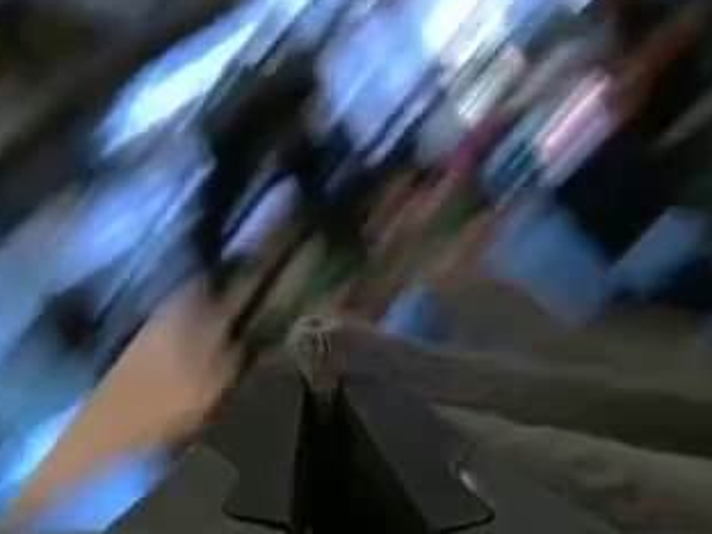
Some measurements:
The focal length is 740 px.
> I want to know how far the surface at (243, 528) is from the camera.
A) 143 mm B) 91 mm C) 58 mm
C
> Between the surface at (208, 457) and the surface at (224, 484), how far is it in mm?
6 mm
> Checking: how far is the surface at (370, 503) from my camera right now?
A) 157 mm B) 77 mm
B
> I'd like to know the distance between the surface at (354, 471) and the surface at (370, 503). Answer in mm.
6 mm
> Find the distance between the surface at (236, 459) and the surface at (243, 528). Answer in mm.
13 mm
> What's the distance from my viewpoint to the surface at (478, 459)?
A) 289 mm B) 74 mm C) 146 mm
B
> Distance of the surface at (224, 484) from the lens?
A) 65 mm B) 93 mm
A
